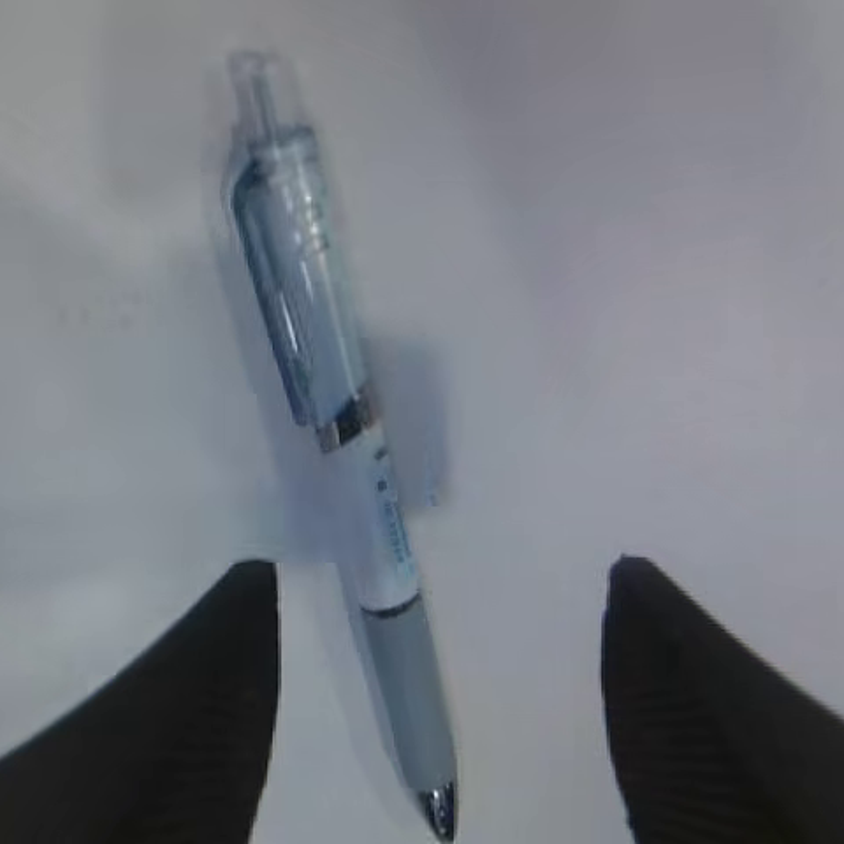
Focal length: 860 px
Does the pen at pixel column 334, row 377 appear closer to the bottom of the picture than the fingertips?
No
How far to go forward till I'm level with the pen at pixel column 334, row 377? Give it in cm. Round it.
3 cm
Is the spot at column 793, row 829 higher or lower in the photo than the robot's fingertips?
Lower
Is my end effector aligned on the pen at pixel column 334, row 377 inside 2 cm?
No
